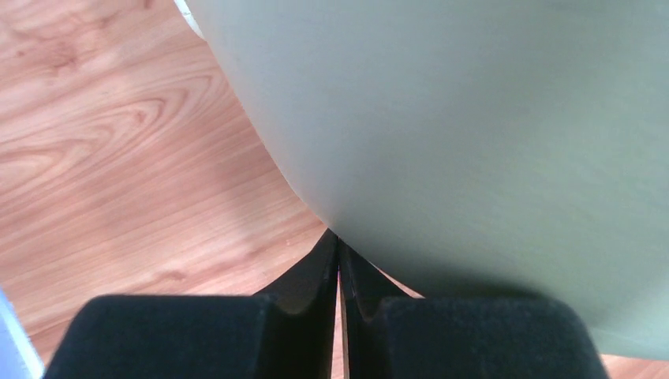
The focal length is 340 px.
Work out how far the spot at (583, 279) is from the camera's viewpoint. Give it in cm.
about 7 cm
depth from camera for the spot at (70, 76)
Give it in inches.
about 9 in
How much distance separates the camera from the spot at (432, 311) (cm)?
about 3 cm
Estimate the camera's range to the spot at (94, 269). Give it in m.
about 0.24 m
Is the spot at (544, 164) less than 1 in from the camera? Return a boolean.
false
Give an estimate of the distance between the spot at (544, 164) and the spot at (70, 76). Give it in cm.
about 29 cm
